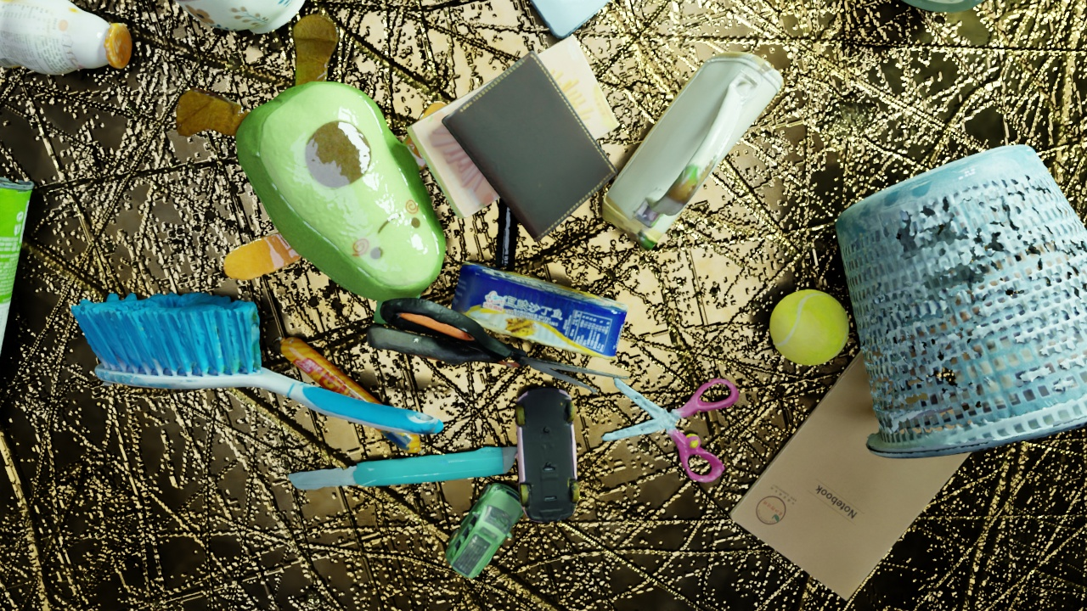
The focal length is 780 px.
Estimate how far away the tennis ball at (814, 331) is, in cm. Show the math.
Endpoints: (769, 327), (849, 327)
True size ≈ 7.0 cm
Size in the image = 849 - 769 = 80 px
Depth = focal length × true size / size in the image = 780 × 7.0 / 80 = 68.2 cm
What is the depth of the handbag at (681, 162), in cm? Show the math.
Endpoints: (757, 57), (619, 228)
True size ≈ 16.8 cm
Size in the image = √((757 - 619)² + (228 - 57)²) = 220 px
Depth = focal length × true size / size in the image = 780 × 16.8 / 220 = 59.6 cm
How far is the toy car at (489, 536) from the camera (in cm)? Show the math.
Endpoints: (514, 489), (456, 571)
True size ≈ 9.3 cm
Size in the image = √((514 - 456)² + (571 - 489)²) = 100 px
Depth = focal length × true size / size in the image = 780 × 9.3 / 100 = 72.5 cm
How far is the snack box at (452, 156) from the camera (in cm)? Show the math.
Endpoints: (433, 175), (596, 78)
True size ≈ 15.6 cm
Size in the image = √((596 - 433)² + (175 - 78)²) = 190 px
Depth = focal length × true size / size in the image = 780 × 15.6 / 190 = 64.0 cm
